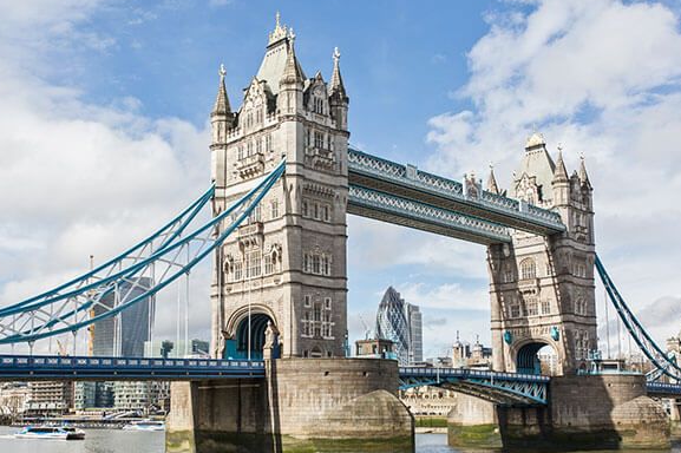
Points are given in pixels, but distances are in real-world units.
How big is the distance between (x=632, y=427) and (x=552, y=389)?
6.88m

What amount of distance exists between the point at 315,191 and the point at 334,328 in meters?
9.19

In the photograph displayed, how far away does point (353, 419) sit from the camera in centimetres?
5118

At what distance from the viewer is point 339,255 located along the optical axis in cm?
6172

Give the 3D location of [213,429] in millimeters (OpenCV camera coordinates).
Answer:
(-8026, 12819, 57242)

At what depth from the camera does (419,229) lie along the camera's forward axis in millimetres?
75002

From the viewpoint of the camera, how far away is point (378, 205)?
67605mm

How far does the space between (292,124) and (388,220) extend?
14.3 m

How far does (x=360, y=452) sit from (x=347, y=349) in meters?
11.5

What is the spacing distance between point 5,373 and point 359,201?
29541 millimetres

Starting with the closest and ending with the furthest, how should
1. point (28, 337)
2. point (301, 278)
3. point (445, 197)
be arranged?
point (28, 337) → point (301, 278) → point (445, 197)

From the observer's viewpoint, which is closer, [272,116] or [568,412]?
[272,116]

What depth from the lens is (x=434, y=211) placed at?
74004mm

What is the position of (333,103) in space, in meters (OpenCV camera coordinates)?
(-0.50, -8.53, 63.61)

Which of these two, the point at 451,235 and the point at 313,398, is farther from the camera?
the point at 451,235

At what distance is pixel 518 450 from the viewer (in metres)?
74.7

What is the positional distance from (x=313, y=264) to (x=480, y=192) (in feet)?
72.4

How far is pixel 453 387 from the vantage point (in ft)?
233

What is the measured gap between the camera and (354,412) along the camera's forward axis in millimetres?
51284

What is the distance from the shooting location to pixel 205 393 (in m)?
58.5

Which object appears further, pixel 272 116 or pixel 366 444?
pixel 272 116

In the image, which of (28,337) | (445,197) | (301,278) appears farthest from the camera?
(445,197)

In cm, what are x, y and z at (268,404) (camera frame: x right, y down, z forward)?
(-420, 1037, 5322)
